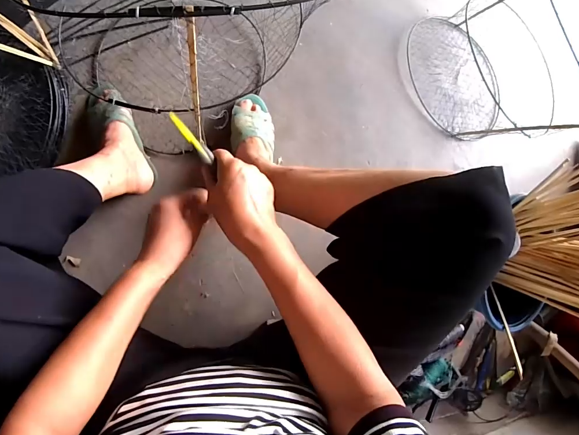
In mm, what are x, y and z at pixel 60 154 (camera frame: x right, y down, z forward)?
(-413, -129, 553)

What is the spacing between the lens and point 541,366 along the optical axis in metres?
0.86

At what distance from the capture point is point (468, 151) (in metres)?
0.85

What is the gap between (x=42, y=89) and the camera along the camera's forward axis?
0.47 metres

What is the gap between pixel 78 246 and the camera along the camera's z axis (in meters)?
0.59

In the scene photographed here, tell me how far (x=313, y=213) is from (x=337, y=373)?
243mm

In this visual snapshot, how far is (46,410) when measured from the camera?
8.72 inches

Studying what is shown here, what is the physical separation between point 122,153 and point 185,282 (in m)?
0.27

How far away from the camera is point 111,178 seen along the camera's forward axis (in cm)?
49.8

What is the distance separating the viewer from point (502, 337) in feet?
2.93

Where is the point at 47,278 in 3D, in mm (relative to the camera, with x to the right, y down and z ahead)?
(-261, 62, 320)

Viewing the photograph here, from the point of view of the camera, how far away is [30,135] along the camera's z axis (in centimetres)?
46.9

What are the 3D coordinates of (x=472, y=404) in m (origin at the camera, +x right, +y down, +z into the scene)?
(0.536, 0.485, 0.794)

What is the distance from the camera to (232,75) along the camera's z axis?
64.7cm

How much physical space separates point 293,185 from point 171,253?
229 mm
